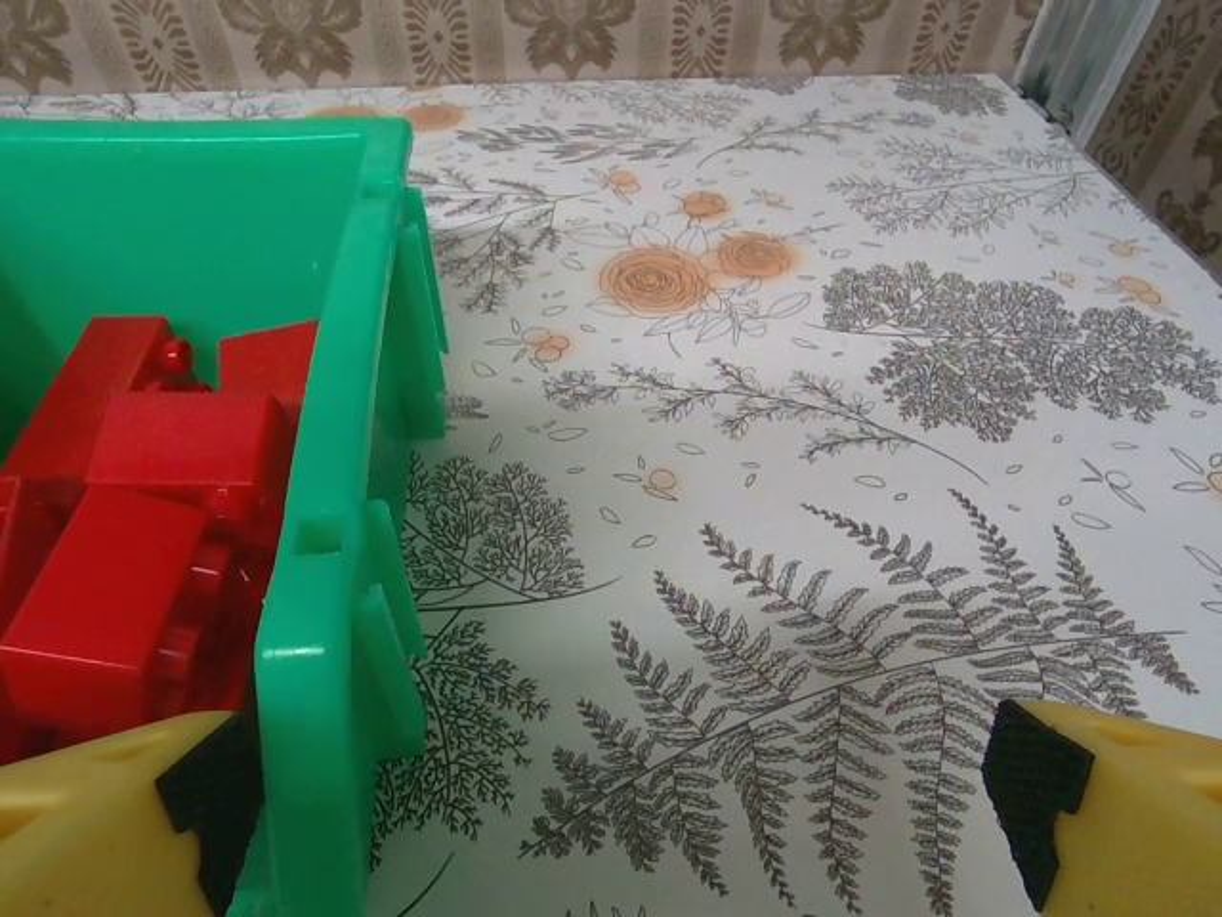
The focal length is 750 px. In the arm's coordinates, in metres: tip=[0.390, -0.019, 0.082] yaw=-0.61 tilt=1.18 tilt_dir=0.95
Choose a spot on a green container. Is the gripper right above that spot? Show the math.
Green container: at (226, 230)
Going straight down, the gripper lands at: (617, 881)
Gap right in the image ~ -0.095 m
Gap up in the image ~ 0.129 m
Image right, in the arm's axes = (cos(yaw), sin(yaw)) = (cos(-0.61), sin(-0.61)) = (0.820, -0.573)
Image up, in the arm's axes = (-sin(yaw), cos(yaw)) = (0.573, 0.820)
Move = gap right * image right + gap up * image up = -0.095 * (0.820, -0.573) + 0.129 * (0.573, 0.820) = (-0.004, 0.160) m
Target = tip + move = (0.390, -0.019) + (-0.004, 0.160) = (0.386, 0.141) m
Distance to move = sqrt((-0.004)**2 + 0.160**2) = 0.160 m
Lined up (within 0.02 m)? 0.160 >= 0.02, so no
